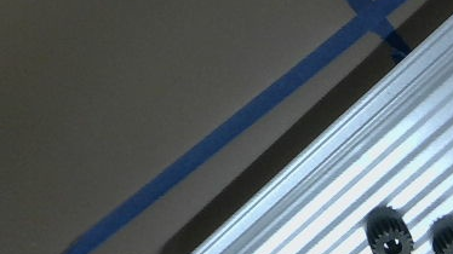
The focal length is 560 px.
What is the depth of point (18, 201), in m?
0.286
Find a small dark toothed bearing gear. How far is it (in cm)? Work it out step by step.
Position in the image: (390, 241)
Endpoints: (368, 242), (405, 228)
Span in pixels = sqrt((405 - 368)**2 + (242 - 228)**2) = 40 px
Physical span ~ 2.0 cm
Depth = focal length * physical span / span in pixels = 560 * 2.0 / 40 = 28.0 cm
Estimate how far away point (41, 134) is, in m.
0.278
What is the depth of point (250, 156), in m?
0.283
